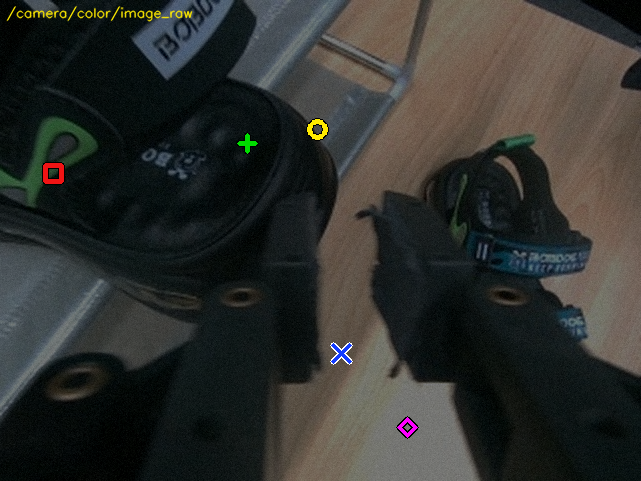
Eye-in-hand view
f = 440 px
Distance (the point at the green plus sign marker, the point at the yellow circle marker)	10.5 in.
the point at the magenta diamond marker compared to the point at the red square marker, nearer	The point at the red square marker.
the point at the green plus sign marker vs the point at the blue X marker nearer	The point at the green plus sign marker.
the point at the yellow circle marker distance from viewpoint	15.1 in.
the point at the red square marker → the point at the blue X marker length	9.5 in.
